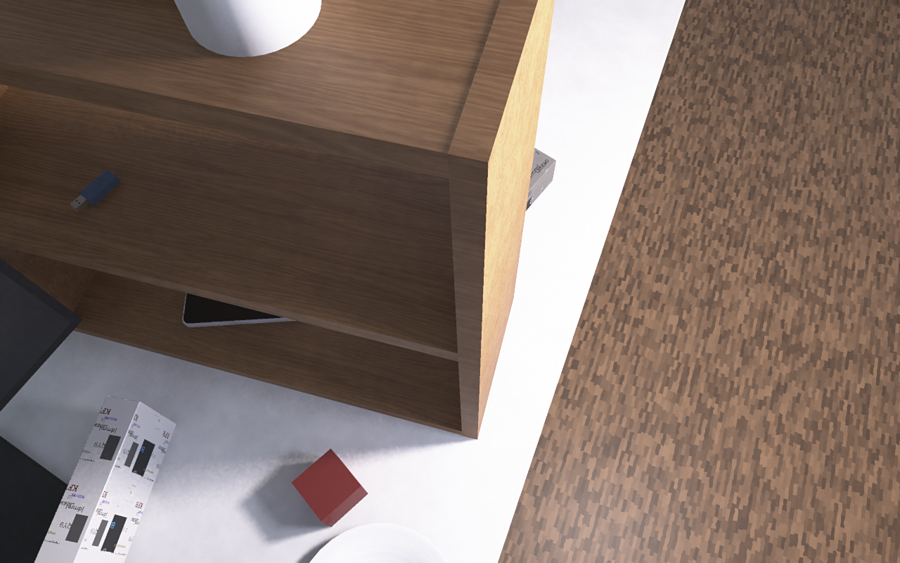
Distance of the block located at 329,488 from the lens? Round it. Reply in plain English.
Answer: In camera coordinates, the block located at 329,488 has a depth of 0.64 meters.
The plug located at 95,191 is how far from the camera? Round it. Reply in plain English.
Answer: From the lens, the plug located at 95,191 is about 0.55 meters away.
Quick one: depth of the spot at pixel 425,547? Round it. Reply in plain English.
Answer: Looking through the camera, the spot at pixel 425,547 is about 0.65 meters away.
Next, the distance between the block located at 329,488 and the spot at pixel 146,288. Round it. Reply in plain English.
Answer: The actual distance between the block located at 329,488 and the spot at pixel 146,288 is close to 0.35 meters.
At what distance from the camera does the spot at pixel 146,288 appear? Round it. Reply in plain English.
Answer: In camera coordinates, the spot at pixel 146,288 has a depth of 0.79 meters.
